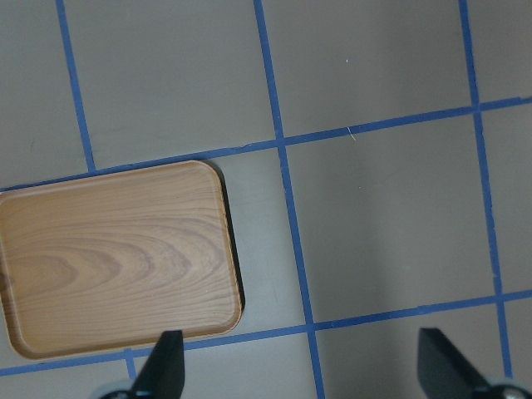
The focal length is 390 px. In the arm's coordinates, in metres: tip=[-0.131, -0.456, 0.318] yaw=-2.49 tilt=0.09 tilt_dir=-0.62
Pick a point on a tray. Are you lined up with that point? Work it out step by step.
Tray: at (115, 259)
Going straight down, the gripper lands at: (287, 238)
Gap right in the picture ≈ -0.222 m
Gap up in the picture ≈ -0.026 m
Picture right, in the arm's axes = (cos(yaw), sin(yaw)) = (cos(-2.49), sin(-2.49)) = (-0.795, -0.606)
Picture up, in the arm's axes = (-sin(yaw), cos(yaw)) = (0.606, -0.795)
Move = gap right * picture right + gap up * picture up = -0.222 * (-0.795, -0.606) + (-0.026) * (0.606, -0.795) = (0.161, 0.155) m
Goal = tip + move = (-0.131, -0.456) + (0.161, 0.155) = (0.030, -0.301) m
Length of the move = sqrt(0.161^2 + 0.155^2) = 0.223 m
Lined up (within 0.02 m)? 0.223 >= 0.02, so no
